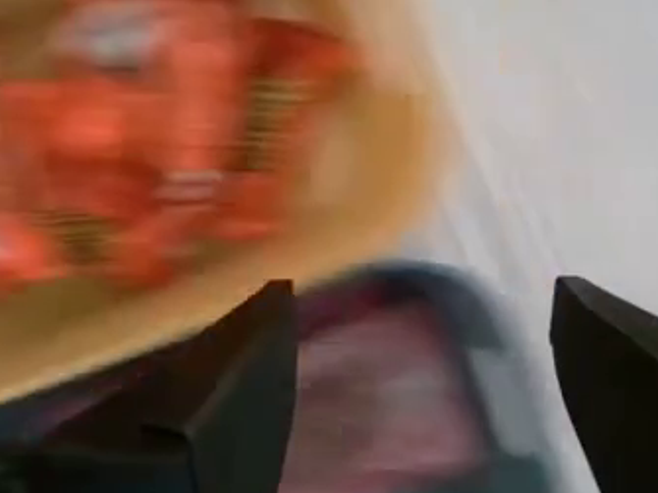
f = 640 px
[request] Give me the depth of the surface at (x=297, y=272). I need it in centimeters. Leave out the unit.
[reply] 16.3
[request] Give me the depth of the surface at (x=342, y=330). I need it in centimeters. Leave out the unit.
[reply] 20.5
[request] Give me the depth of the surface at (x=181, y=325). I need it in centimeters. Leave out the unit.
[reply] 15.7
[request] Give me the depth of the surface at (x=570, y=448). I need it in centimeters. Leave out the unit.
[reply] 23.2
